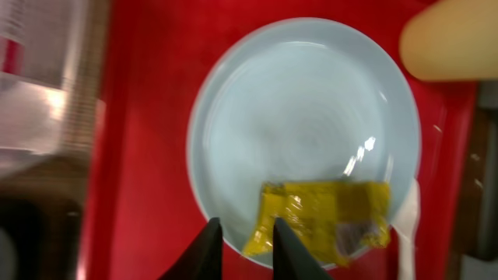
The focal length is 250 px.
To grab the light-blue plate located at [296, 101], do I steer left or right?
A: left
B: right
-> B: right
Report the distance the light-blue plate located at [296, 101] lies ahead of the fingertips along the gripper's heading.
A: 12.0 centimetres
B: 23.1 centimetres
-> A: 12.0 centimetres
